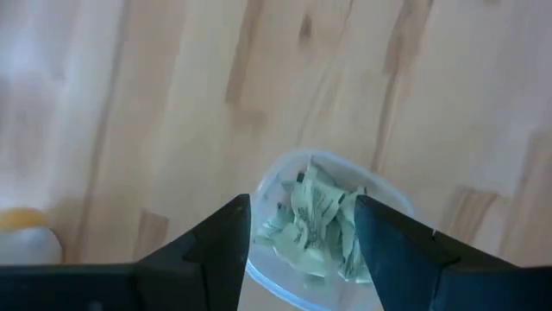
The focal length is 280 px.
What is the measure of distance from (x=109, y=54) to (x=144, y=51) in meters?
0.029

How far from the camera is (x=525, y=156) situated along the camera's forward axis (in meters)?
0.195

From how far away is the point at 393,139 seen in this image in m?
0.202

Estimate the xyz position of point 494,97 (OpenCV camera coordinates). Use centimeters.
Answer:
(15.3, -4.3, 19.6)

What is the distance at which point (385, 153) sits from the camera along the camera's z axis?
0.665 feet

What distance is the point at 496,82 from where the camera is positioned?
196mm

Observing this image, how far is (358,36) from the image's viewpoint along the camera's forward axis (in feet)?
0.665

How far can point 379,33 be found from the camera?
20.1 cm

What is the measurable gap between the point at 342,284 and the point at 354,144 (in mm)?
104

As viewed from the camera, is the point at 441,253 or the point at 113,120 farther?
the point at 113,120

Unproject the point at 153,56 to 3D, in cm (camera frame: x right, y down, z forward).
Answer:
(-9.7, -7.9, 21.6)

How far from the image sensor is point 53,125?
0.224 m

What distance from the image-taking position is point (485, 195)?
19.8cm

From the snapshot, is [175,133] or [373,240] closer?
[373,240]

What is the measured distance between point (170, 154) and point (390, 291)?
18.4 cm

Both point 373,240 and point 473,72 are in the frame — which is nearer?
point 373,240

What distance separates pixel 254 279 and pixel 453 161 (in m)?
0.169

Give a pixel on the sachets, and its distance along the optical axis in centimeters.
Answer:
(318, 233), 15.4 centimeters
